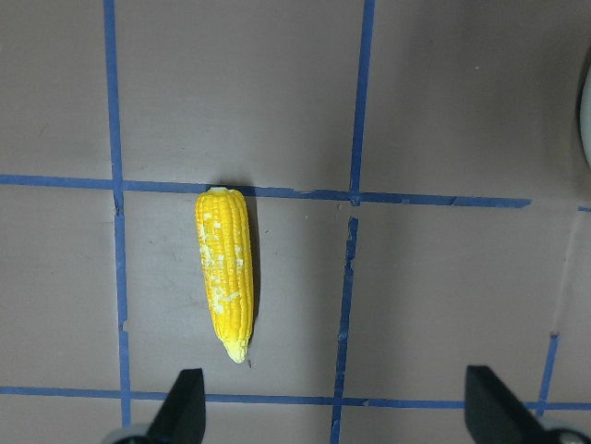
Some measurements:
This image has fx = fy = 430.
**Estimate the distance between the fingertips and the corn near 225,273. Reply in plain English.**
About 260 millimeters straight-line.

